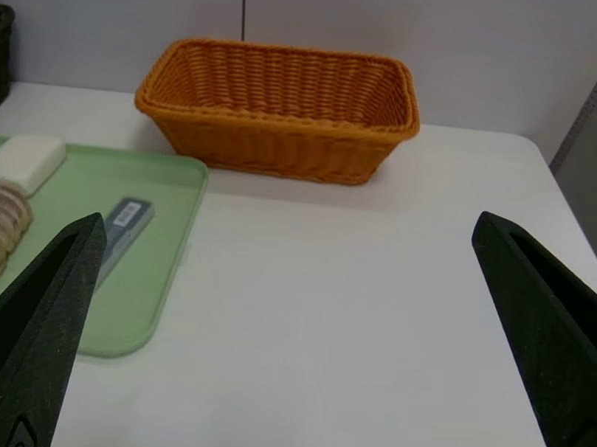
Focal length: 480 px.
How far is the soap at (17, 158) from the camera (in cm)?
53.2
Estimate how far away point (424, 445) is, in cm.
32.6
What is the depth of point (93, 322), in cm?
38.6
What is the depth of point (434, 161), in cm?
57.3
